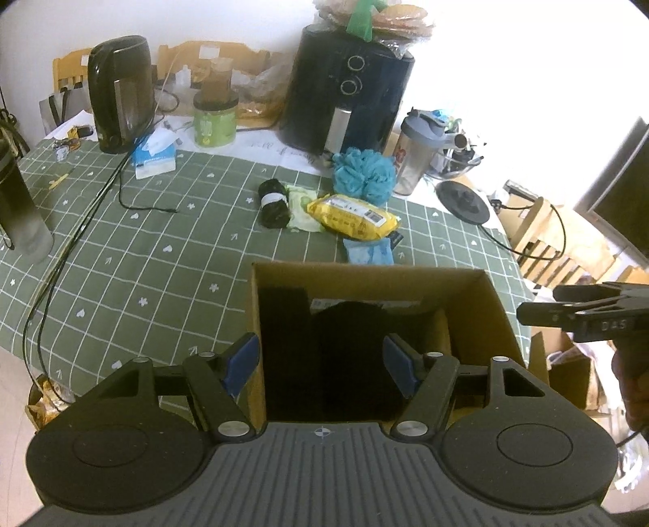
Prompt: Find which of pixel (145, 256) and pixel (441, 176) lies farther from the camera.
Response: pixel (441, 176)

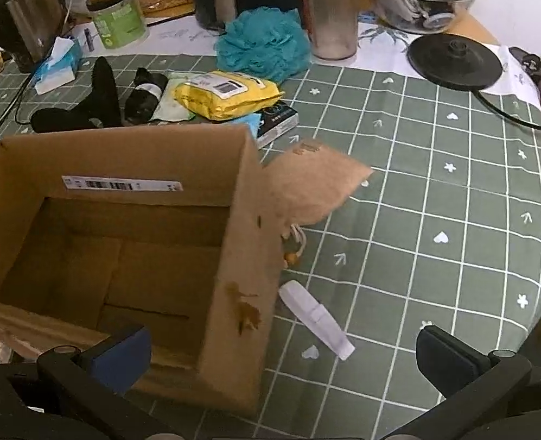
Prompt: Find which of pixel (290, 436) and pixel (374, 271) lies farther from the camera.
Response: pixel (374, 271)

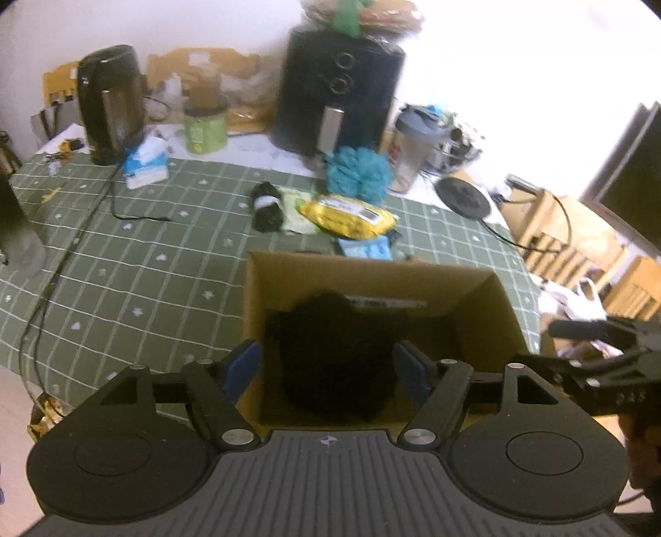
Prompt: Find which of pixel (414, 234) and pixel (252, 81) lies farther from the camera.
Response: pixel (252, 81)

